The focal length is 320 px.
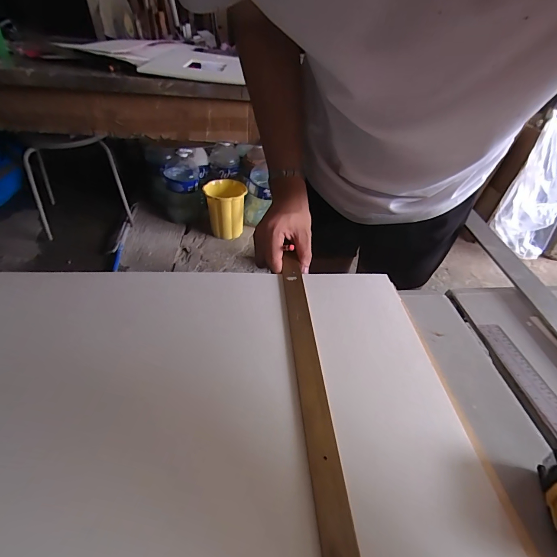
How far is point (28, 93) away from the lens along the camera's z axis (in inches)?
41.62

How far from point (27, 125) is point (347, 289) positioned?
136.0 centimetres

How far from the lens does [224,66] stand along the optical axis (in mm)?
1219

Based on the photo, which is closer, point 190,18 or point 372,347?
point 372,347

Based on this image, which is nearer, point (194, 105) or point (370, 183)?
point (370, 183)

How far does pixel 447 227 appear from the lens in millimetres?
493

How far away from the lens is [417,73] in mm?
216

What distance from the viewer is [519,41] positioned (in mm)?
199

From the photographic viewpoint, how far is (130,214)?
172.4cm

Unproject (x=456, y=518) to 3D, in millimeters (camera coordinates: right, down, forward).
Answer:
(130, 175, 236)

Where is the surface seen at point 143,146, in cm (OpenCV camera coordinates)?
(-75.2, -73.5, 180.2)

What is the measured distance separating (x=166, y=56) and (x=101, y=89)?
633 millimetres

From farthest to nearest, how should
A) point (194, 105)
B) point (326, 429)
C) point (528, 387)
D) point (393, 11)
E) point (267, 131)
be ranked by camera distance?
point (194, 105) → point (267, 131) → point (528, 387) → point (326, 429) → point (393, 11)

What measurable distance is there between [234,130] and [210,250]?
65.3 cm

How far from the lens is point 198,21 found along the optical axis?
7.481 ft

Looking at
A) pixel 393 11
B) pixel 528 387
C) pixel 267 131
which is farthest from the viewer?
pixel 267 131

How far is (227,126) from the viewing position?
3.848ft

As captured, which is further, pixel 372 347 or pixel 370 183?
pixel 370 183

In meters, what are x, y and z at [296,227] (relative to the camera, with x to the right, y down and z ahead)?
(0.025, -0.069, 0.435)

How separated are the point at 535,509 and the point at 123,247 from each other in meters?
1.659

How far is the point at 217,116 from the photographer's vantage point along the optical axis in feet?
3.797

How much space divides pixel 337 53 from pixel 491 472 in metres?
0.348

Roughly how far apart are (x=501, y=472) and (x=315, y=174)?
0.419 meters
